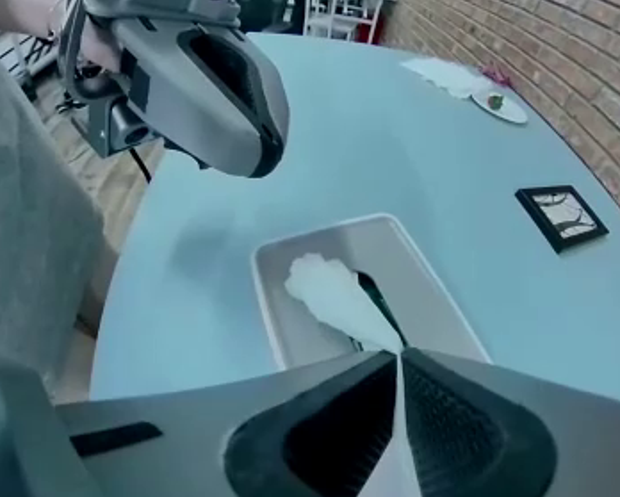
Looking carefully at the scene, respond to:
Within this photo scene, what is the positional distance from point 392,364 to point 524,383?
0.055 meters

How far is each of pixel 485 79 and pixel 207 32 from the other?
30.52 inches

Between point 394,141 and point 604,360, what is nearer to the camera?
point 604,360

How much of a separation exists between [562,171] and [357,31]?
2.230 meters

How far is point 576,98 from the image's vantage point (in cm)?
36.9

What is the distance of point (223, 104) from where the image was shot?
113mm

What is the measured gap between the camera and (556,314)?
0.211 m

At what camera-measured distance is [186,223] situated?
289mm

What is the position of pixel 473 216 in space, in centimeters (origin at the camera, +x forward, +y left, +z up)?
(29.0, -20.0, 3.8)

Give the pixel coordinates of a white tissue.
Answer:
(319, 287)

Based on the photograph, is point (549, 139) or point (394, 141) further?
point (549, 139)

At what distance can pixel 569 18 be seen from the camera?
31.9 cm

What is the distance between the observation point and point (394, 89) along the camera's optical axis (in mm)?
473

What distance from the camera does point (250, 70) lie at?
0.138 meters

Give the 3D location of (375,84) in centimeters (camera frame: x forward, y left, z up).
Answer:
(48.2, -11.6, 33.6)

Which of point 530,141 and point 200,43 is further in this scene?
point 530,141

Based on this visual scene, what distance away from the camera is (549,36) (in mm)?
398

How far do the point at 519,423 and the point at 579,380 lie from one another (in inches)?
10.57
